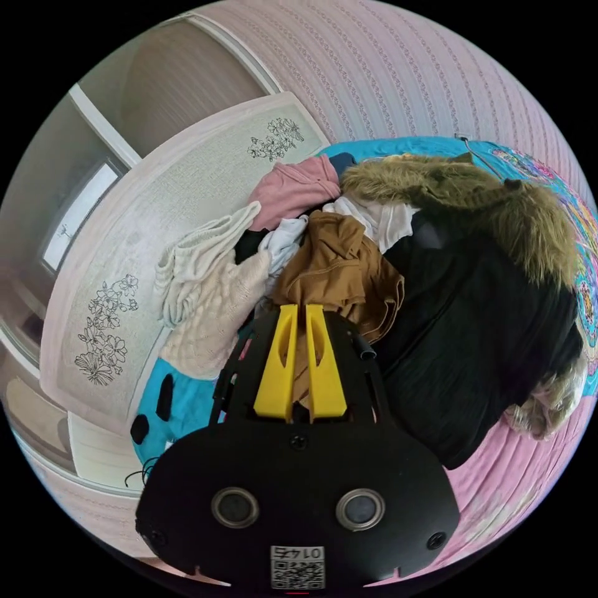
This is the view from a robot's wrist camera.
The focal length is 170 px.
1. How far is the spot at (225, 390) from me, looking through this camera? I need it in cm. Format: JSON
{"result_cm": 6.5}
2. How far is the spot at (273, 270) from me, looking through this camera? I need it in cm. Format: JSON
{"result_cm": 32.6}
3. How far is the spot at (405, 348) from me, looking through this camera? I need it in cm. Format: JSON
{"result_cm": 18.0}
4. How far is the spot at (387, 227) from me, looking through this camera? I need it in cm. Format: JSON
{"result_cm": 26.9}
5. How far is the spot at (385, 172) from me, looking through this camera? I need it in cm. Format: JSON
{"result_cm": 29.8}
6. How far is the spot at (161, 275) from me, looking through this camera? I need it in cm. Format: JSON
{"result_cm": 27.9}
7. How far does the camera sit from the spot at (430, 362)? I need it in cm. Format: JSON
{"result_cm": 16.2}
